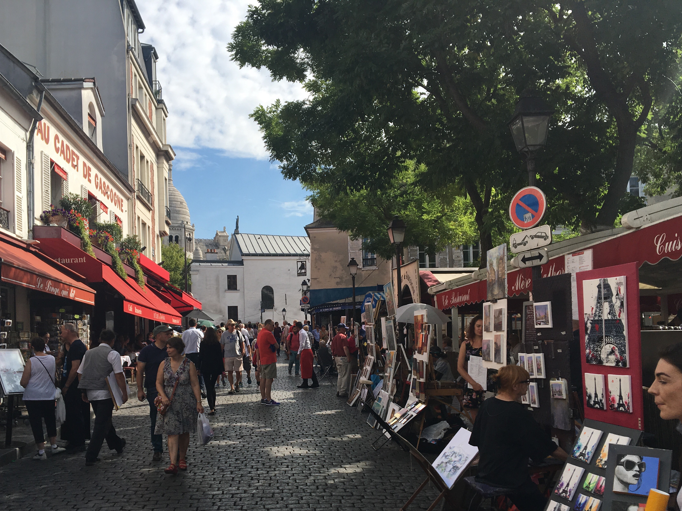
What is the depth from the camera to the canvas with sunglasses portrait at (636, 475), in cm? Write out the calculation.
Edge pixels: (614, 473), (658, 473)
Actual span parallel to the image plane ~ 21.0 cm
Apparent span = 658 - 614 = 44 px
Focal length ~ 640 px
Depth = focal length * actual span / apparent span = 640 * 21.0 / 44 = 305.5 cm
